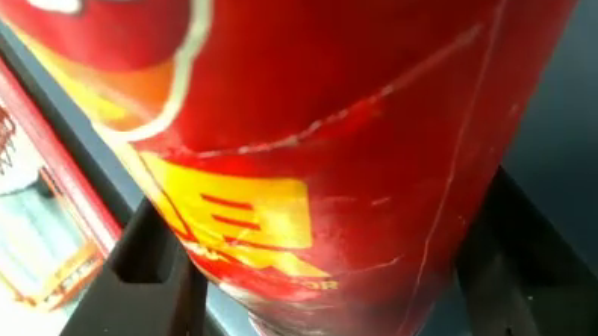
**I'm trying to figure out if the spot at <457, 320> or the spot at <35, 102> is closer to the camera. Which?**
spot at <457, 320>

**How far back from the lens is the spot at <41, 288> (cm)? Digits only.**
114.6

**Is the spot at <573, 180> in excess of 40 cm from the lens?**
No.

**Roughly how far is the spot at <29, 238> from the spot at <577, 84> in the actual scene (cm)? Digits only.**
125.8

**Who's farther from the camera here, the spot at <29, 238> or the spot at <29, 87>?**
spot at <29, 238>

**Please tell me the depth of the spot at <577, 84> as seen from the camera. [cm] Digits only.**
24.3

